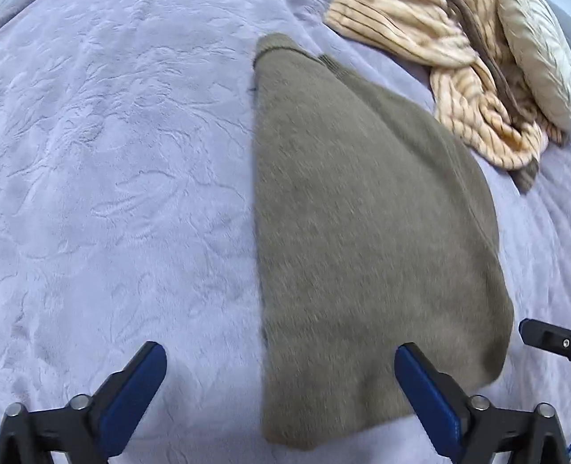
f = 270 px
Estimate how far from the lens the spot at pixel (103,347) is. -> Around 0.118 m
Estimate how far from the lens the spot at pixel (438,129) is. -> Around 0.197 m
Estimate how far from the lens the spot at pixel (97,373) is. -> Around 0.112 m
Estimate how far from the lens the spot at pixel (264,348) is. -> Around 0.147 m
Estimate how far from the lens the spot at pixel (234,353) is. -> Around 0.141 m
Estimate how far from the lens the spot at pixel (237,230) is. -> Around 0.167 m
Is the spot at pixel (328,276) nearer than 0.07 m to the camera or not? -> No
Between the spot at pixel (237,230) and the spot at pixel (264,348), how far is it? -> Around 0.073 m
